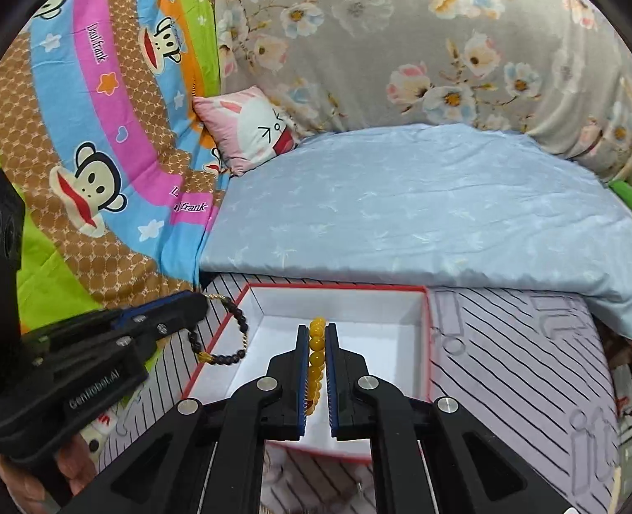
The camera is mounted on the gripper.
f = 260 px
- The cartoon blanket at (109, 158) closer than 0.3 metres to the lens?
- no
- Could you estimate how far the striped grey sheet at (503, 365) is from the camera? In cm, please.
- I'd say 21.7 centimetres.
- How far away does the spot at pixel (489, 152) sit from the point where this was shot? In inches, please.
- It's about 25.5 inches away.
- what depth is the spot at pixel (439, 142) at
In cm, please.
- I'd estimate 76.3 centimetres.
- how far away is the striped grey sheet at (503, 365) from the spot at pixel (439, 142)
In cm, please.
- About 78.9 centimetres apart.
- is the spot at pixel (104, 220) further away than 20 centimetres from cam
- yes
